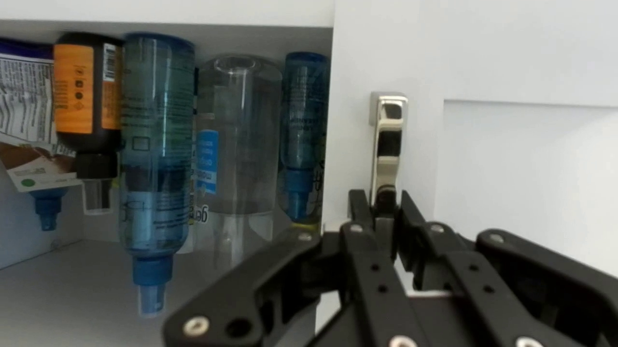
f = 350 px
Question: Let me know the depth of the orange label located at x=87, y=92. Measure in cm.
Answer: Close to 23.3 centimeters.

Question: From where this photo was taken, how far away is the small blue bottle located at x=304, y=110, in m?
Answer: It's roughly 0.262 meters from the lens.

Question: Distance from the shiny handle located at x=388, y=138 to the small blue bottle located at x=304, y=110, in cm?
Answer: That's roughly 11.8 centimeters.

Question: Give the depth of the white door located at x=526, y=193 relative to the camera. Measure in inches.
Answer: The depth is 7.1 inches.

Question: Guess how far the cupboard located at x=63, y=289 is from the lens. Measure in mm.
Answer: About 370 millimeters from the camera.

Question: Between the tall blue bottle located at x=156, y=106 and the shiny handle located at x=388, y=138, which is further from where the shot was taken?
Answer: It would be the tall blue bottle.

